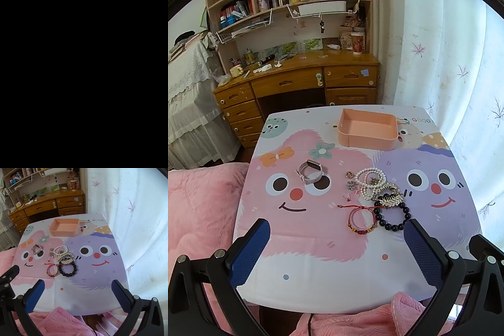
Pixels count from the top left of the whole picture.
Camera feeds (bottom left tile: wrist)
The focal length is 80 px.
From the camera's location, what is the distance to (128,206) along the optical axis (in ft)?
0.761

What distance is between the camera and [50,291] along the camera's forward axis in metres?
0.292

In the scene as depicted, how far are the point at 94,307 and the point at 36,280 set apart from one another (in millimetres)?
291

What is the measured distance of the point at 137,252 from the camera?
247 millimetres

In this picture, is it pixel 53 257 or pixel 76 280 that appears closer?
pixel 76 280

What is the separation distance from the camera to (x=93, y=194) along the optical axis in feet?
1.683

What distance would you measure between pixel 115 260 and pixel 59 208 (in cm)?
93.5

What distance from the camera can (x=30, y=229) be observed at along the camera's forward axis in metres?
0.524

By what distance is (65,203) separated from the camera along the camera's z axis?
0.844m

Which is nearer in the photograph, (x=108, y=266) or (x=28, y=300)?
(x=28, y=300)

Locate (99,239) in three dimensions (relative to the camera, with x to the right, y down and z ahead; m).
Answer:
(0.090, -0.074, 0.444)

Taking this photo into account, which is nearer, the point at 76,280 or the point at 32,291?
the point at 32,291

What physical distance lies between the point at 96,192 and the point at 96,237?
391 mm

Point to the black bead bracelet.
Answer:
[68, 269]

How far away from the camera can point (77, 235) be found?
1.514ft

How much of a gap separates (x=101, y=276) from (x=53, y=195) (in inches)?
42.41

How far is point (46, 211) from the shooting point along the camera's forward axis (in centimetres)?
95.3

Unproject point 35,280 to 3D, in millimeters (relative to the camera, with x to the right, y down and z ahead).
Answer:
(-234, 136, 315)
